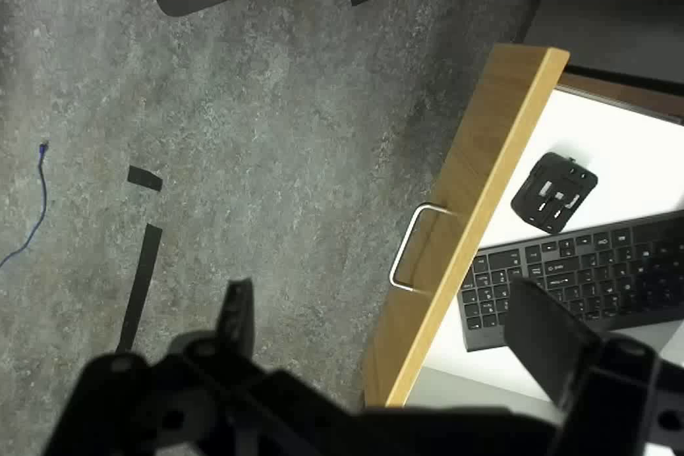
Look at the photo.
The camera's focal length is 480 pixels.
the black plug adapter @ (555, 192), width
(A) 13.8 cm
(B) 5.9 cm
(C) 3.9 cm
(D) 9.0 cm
B
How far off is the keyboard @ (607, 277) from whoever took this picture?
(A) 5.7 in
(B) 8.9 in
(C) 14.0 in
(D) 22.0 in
D
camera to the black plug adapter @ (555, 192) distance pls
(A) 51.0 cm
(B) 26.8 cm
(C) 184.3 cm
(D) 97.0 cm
A
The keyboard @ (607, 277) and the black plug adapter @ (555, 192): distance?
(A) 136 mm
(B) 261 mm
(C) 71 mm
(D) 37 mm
A
